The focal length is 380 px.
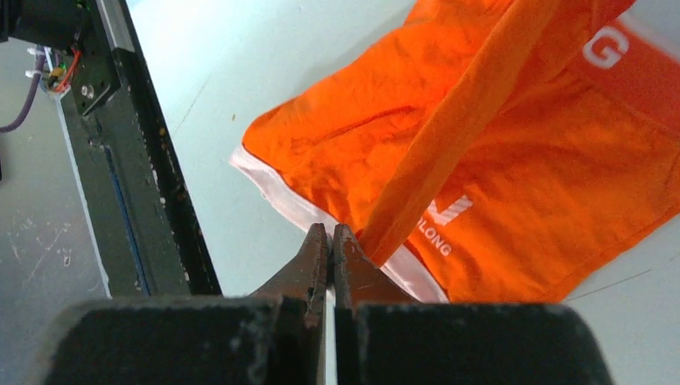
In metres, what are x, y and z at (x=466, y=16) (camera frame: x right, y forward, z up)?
(0.068, 0.202, 0.095)

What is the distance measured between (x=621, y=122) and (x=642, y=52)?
35mm

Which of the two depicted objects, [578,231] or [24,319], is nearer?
[578,231]

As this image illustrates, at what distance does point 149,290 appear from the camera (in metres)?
0.36

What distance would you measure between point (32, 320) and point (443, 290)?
1.756 feet

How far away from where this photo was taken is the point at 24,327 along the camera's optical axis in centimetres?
49.0

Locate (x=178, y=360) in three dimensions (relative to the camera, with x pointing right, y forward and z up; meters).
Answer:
(-0.014, 0.031, -0.014)

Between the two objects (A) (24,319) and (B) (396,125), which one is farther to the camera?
(A) (24,319)

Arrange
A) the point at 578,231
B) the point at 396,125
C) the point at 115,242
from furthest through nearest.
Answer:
1. the point at 115,242
2. the point at 396,125
3. the point at 578,231

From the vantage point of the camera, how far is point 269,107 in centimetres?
29.6

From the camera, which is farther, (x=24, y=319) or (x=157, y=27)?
(x=24, y=319)

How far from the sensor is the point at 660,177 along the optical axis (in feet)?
0.59

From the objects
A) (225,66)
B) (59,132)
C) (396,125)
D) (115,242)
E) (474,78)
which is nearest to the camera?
(474,78)

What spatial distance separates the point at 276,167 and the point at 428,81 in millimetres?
111

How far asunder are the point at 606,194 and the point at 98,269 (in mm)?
460

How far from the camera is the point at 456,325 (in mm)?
34

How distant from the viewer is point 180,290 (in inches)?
13.62

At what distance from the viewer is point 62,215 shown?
1.441ft

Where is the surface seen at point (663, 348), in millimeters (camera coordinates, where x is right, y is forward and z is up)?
(157, 184, -76)

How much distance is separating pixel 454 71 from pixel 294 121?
10.3cm

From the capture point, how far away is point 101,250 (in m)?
0.40

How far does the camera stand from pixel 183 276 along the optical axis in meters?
0.34

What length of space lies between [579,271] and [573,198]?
1.51 inches
